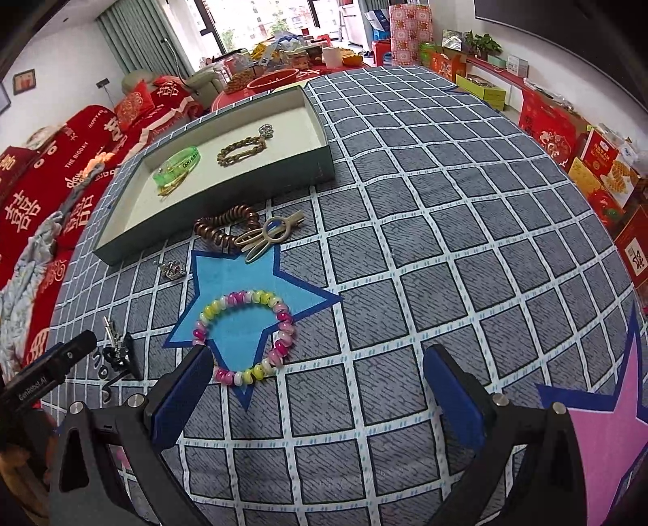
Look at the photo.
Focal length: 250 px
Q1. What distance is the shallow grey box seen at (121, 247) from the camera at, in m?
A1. About 0.209 m

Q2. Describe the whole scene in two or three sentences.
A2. A table in a bright living room holds bracelets, a hair clip, a shallow tray and star-shaped pieces, with black gripper jaws reaching in from the bottom. To the left is seating draped in red fabric, and colourful boxes and packages line the right side. A window with green curtains is at the back.

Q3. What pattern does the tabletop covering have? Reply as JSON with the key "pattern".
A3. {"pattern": "checked grid"}

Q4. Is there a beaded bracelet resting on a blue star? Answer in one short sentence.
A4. Yes, a beaded bracelet is resting on a blue star.

